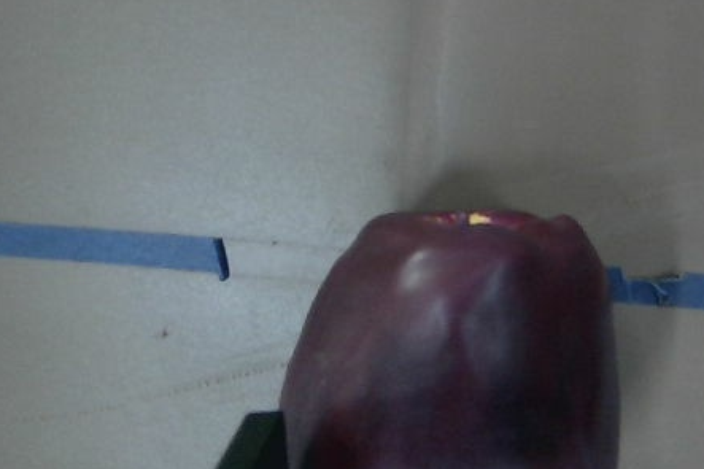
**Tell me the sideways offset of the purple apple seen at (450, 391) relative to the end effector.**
12 mm to the left, more or less.

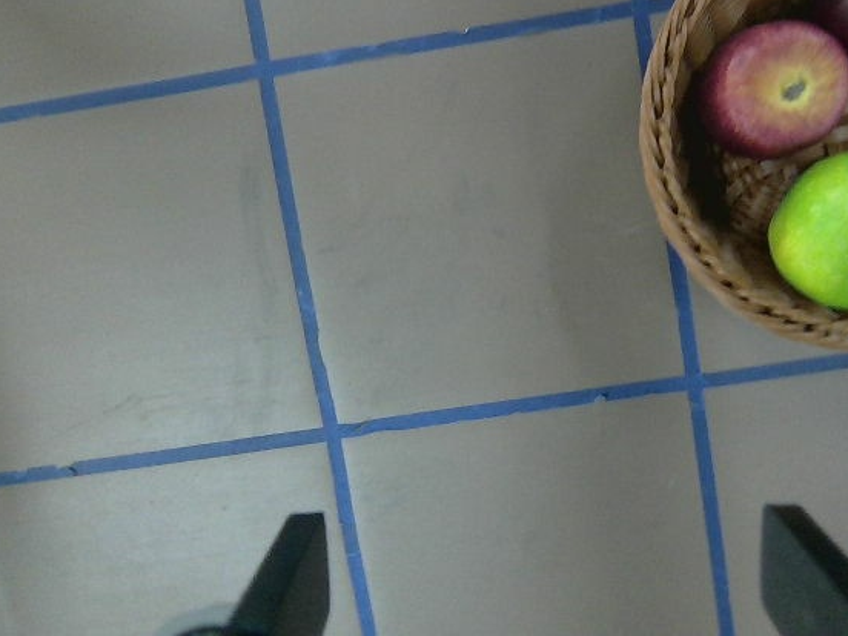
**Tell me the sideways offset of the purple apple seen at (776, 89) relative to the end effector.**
132 mm to the right, more or less.

